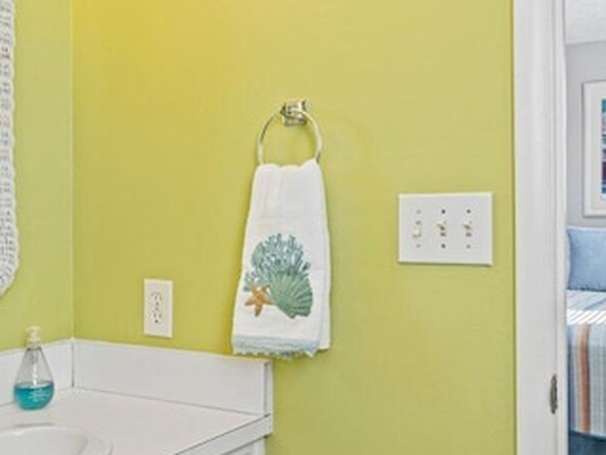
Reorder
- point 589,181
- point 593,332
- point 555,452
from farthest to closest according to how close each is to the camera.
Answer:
point 589,181
point 593,332
point 555,452

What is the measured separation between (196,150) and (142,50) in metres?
0.26

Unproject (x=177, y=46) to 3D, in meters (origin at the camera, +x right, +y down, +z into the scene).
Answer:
(-0.25, -0.37, 1.49)

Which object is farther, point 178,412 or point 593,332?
point 593,332

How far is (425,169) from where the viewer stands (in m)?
1.23

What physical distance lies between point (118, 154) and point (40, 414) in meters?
0.55

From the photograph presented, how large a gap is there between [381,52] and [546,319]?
21.2 inches

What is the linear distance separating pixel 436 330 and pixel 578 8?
3784 mm

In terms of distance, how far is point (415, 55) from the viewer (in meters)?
1.24

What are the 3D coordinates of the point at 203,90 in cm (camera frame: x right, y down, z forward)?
(-20, -27, 146)

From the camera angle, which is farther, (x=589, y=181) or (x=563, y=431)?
(x=589, y=181)

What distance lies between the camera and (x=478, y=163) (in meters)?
1.19

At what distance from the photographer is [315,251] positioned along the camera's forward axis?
128cm

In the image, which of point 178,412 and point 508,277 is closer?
point 508,277

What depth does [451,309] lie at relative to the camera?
122 centimetres

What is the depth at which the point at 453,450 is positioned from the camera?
121cm

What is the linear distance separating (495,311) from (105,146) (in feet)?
2.98

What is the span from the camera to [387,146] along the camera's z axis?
1.27 meters

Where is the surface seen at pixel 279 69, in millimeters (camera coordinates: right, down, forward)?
(-43, -299, 1378)

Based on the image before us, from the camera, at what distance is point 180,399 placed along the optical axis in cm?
146

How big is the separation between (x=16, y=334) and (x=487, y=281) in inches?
37.8

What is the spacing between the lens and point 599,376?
295 centimetres

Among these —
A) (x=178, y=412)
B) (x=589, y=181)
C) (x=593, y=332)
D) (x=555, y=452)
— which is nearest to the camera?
(x=555, y=452)
